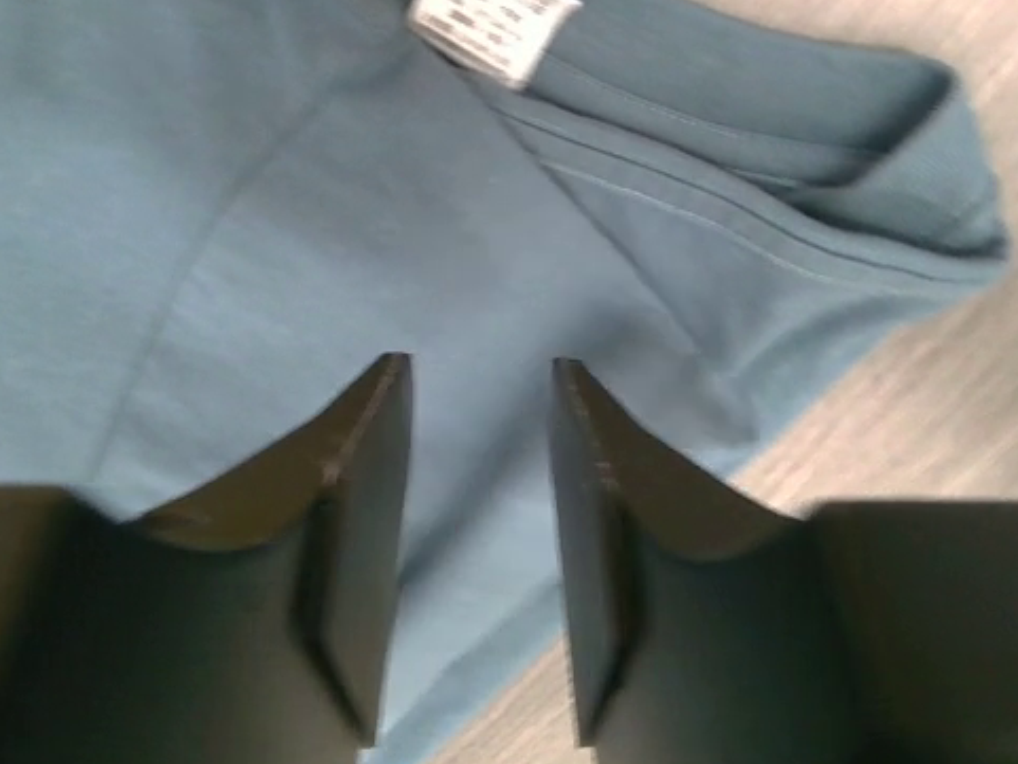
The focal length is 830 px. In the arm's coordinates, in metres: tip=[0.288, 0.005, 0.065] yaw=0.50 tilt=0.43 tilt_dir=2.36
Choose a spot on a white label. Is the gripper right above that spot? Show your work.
White label: at (492, 11)
Going straight down, the gripper lands at: (504, 275)
Gap right in the picture ≈ -0.003 m
Gap up in the picture ≈ 0.057 m
Picture right, in the arm's axes = (cos(yaw), sin(yaw)) = (cos(0.50), sin(0.50)) = (0.878, 0.479)
Picture up, in the arm's axes = (-sin(yaw), cos(yaw)) = (-0.479, 0.878)
Move = gap right * picture right + gap up * picture up = -0.003 * (0.878, 0.479) + 0.057 * (-0.479, 0.878) = (-0.030, 0.049) m
Target = tip + move = (0.288, 0.005) + (-0.030, 0.049) = (0.258, 0.054) m
Length of the move = sqrt((-0.030)^2 + 0.049^2) = 0.057 m
Lined up (within 0.02 m)? 0.057 >= 0.02, so no
